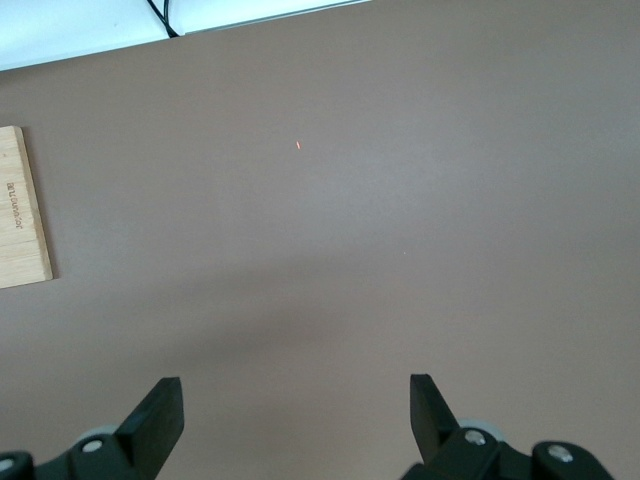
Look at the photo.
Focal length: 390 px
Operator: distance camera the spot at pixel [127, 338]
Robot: approx. 61.0 cm
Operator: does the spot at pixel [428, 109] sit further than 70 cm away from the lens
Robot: no
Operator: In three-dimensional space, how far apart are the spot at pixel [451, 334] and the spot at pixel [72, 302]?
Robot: approx. 60.0 cm
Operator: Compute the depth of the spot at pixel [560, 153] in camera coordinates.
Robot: approx. 58.8 cm
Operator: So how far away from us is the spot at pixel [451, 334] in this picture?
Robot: approx. 60.3 cm
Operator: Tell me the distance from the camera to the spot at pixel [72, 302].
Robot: approx. 60.8 cm
